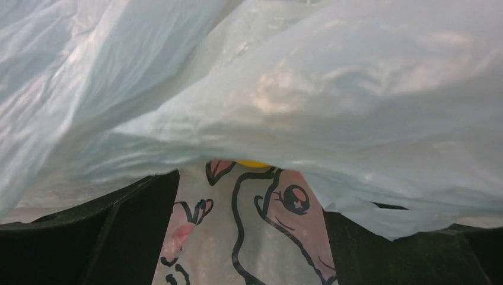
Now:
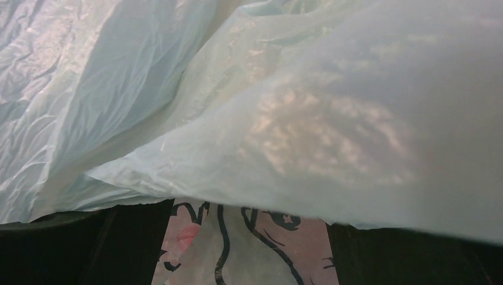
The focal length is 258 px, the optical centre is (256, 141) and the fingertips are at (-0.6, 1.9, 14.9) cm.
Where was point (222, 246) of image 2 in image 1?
[236, 233]
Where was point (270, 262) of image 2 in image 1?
[282, 245]
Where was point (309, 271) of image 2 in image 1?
[318, 250]
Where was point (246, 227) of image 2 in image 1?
[258, 215]
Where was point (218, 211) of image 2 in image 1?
[232, 202]
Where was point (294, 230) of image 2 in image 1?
[303, 214]
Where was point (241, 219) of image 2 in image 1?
[254, 208]
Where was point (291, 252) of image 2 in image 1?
[300, 235]
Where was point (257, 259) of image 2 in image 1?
[269, 243]
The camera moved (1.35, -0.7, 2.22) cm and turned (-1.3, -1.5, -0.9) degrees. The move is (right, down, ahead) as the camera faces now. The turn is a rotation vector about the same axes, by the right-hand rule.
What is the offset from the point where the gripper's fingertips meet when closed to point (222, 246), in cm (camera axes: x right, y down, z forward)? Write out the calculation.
Same point in image 1: (236, 233)
Lens distortion: small
Corrected for the turn = (236, 233) rotated by (1.3, 1.5, 0.9) degrees = (242, 226)
Parallax in x = 242 − 222 = 20 px
Pixels from centre = 242 − 256 = -14 px
Depth = (focal length × move right − pixels from centre × move ahead) ÷ parallax = (258 × 1.35 − (-14) × 2.22) ÷ 20 = (348.3 − (-31.08)) ÷ 20 = 379.38 ÷ 20 = 19.0 cm
Right of the camera = (x − centre x) × depth ÷ focal length = (222 − 256) × 19.0 ÷ 258 = -2.5 cm
Down from the camera = (y − centre y) × depth ÷ focal length = (246 − 141) × 19.0 ÷ 258 = 7.7 cm
From the fingertips = (right, down, depth) − fingertips = (-2.5, 7.7, 19.0) − (-0.6, 1.9, 14.9) = (-1.9, 5.8, 4.1) cm
If I closed now, would that point be between the fingertips? no
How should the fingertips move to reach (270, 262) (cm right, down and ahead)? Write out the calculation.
Same point in image 1: (282, 245)
Lens distortion: small
Corrected for the turn = (282, 245) rotated by (1.3, 1.5, 0.9) degrees = (287, 239)
Parallax in y = 239 − 262 = -23 px
Pixels from centre = 239 − 141 = 98 px
Depth = (focal length × move down − pixels from centre × move ahead) ÷ parallax = (258 × (-0.7) − 98 × 2.22) ÷ (-23) = (-180.6 − 217.56) ÷ (-23) = -398.16 ÷ (-23) = 17.3 cm
Right of the camera = (x − centre x) × depth ÷ focal length = (270 − 256) × 17.3 ÷ 258 = 0.9 cm
Down from the camera = (y − centre y) × depth ÷ focal length = (262 − 141) × 17.3 ÷ 258 = 8.1 cm
From the fingertips = (right, down, depth) − fingertips = (0.9, 8.1, 17.3) − (-0.6, 1.9, 14.9) = (1.5, 6.2, 2.4) cm
If I closed now, would that point be between the fingertips? no
